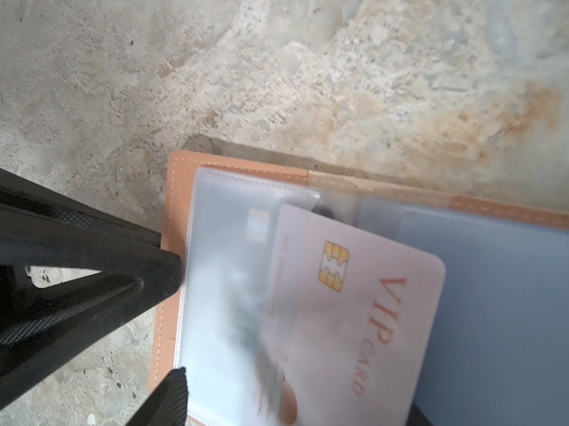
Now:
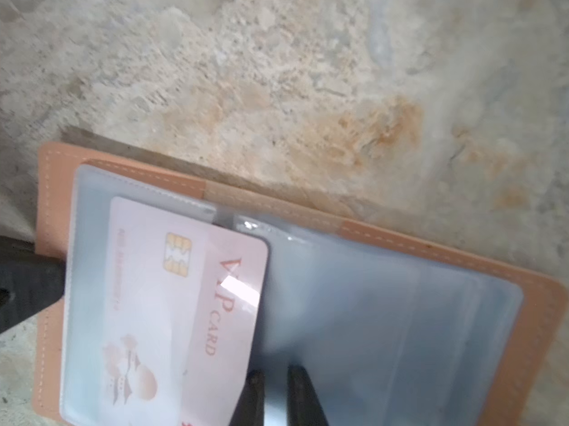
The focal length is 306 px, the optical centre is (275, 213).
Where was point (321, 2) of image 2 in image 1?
[434, 9]
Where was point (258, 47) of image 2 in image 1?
[371, 60]
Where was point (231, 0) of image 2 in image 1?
[345, 25]
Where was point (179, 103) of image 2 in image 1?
[296, 120]
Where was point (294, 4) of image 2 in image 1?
[406, 17]
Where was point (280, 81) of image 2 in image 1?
[394, 87]
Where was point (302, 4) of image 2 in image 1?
[414, 15]
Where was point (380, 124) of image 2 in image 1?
[508, 113]
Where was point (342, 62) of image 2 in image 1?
[460, 59]
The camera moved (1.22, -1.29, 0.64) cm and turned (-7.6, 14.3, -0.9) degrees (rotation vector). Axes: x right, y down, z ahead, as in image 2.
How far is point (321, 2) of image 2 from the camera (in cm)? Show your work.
In image 1: (434, 9)
Lens distortion: small, but non-square pixels can throw off triangulation
Estimated depth ≈ 8.3 cm
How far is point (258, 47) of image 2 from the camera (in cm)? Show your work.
In image 1: (371, 60)
Lens distortion: small, but non-square pixels can throw off triangulation
Estimated depth ≈ 8.9 cm
